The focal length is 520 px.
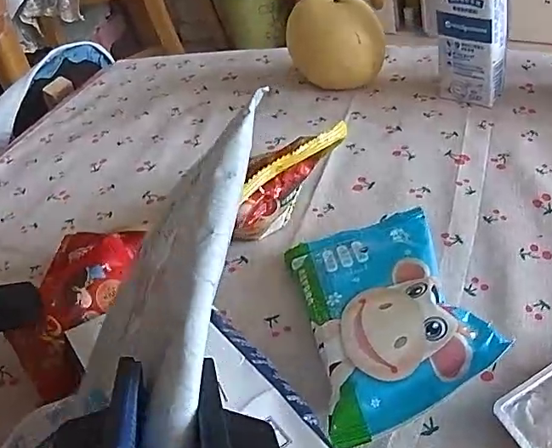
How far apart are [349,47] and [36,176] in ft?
0.87

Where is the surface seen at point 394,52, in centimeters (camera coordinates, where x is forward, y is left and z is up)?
(45.6, -11.3, 15.6)

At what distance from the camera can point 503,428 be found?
0.585 feet

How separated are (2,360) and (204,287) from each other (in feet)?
0.61

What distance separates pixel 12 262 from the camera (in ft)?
0.99

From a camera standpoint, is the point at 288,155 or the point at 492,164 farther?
the point at 492,164

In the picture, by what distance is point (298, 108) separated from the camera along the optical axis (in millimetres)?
399

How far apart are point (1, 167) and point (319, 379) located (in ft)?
1.15

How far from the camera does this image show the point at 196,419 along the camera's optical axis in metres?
0.10

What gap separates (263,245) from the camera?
28.1 centimetres

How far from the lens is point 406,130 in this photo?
0.35 metres

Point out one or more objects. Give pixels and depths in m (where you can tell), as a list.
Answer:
- flat grey-white pouch [188, 276]
- pear [333, 50]: 0.383 m
- blue cartoon wipes pack [390, 320]: 0.195 m

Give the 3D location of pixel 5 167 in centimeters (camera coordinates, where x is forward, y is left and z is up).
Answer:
(41.1, 23.3, 5.1)

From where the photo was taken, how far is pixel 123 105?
46.3 cm

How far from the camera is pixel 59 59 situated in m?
0.60

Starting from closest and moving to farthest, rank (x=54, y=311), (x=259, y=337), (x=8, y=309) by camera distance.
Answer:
(x=8, y=309), (x=54, y=311), (x=259, y=337)

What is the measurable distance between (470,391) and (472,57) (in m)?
0.24

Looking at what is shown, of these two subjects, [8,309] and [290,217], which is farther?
[290,217]
